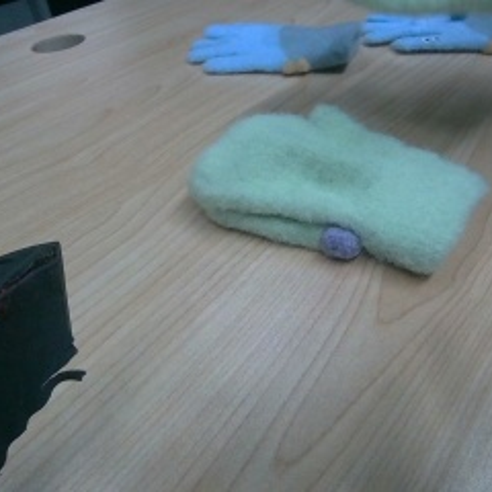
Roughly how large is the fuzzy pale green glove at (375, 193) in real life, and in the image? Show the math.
Physical size ≈ 10.8 cm
Opposite edges: (210, 147), (466, 219)
Size in pixels = √((466 − 210)² + (219 − 147)²) = 266 px
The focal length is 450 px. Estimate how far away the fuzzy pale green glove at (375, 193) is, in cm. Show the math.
Distance from the camera = focal length × physical size ÷ size in pixels = 450 × 10.8 ÷ 266 = 18.3 cm
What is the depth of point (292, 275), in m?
0.17
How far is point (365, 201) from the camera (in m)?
0.17
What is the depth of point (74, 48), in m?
0.40
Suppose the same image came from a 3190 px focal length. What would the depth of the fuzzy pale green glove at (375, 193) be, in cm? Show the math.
Distance from the camera = focal length × physical size ÷ size in pixels = 3190 × 10.8 ÷ 266 = 129.5 cm
